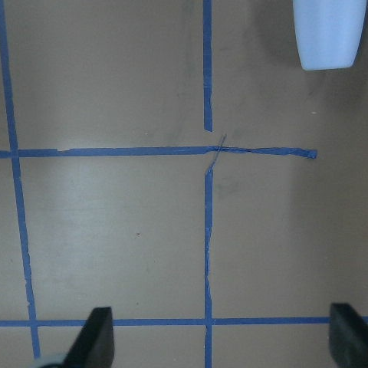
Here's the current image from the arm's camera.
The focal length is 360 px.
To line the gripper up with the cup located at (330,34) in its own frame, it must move 0.189 m up.
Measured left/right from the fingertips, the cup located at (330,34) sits 0.126 m right.
